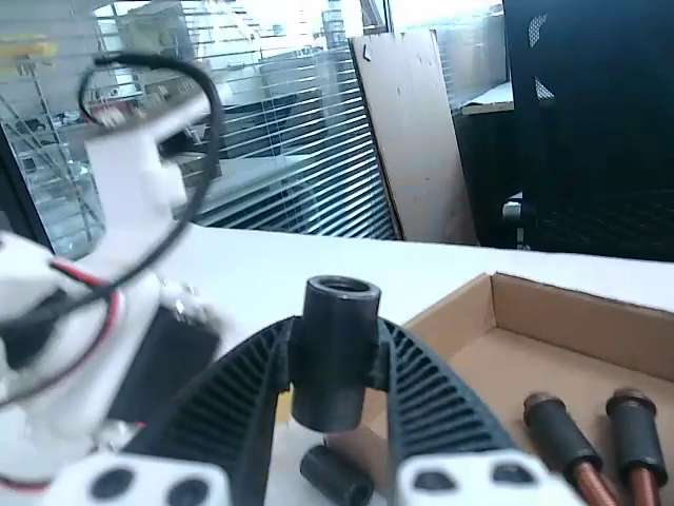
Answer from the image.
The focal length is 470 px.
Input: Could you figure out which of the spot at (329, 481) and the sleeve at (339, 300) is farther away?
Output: The spot at (329, 481)
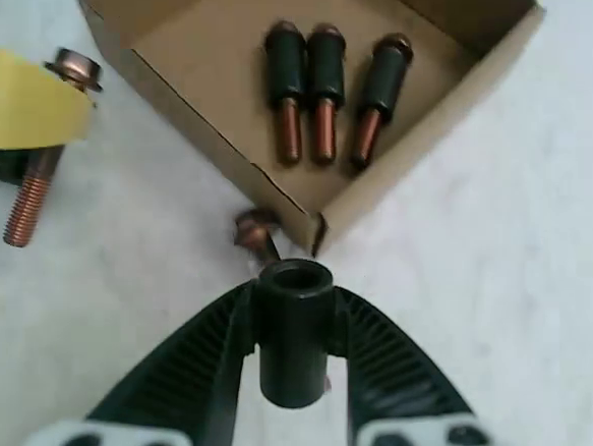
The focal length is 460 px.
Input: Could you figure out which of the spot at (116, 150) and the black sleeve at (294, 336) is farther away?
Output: The spot at (116, 150)
